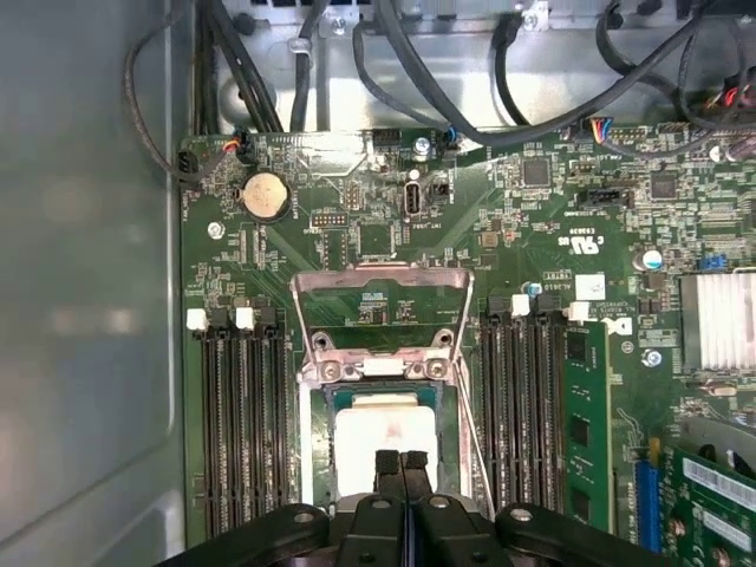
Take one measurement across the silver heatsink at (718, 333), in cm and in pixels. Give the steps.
Real size ≈ 4.1 cm
Edge pixels: (718, 274), (718, 369)
Size in the image = 369 - 274 = 95 px
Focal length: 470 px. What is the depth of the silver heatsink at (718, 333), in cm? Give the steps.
Distance from the camera = focal length · real size / size in the image = 470 · 4.1 / 95 = 20.3 cm
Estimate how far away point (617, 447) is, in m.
0.208
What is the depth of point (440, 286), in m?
0.213
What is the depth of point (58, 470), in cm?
13.1
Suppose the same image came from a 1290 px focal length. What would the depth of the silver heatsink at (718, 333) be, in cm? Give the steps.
Distance from the camera = focal length · real size / size in the image = 1290 · 4.1 / 95 = 55.7 cm
